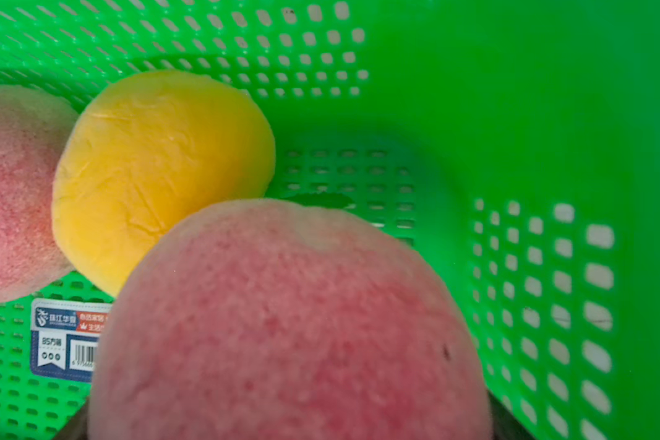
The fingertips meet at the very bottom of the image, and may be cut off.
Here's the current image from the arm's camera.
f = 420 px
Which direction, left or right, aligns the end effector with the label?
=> Left.
